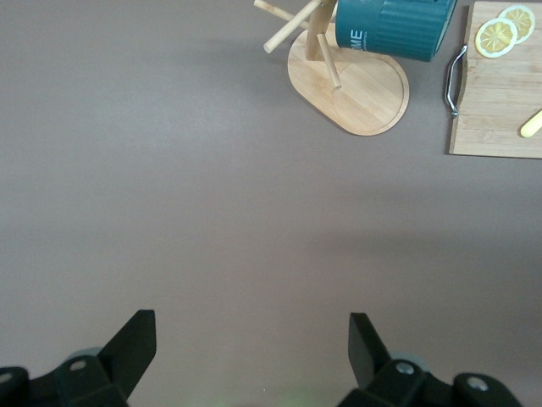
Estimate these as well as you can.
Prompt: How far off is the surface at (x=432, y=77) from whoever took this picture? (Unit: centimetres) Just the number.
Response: 55.0

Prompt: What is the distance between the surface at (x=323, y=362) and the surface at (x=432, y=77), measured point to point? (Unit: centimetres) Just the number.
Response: 56.2

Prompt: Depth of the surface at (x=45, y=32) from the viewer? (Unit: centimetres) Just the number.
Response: 56.2

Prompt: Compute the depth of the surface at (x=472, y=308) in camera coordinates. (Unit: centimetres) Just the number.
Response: 61.7

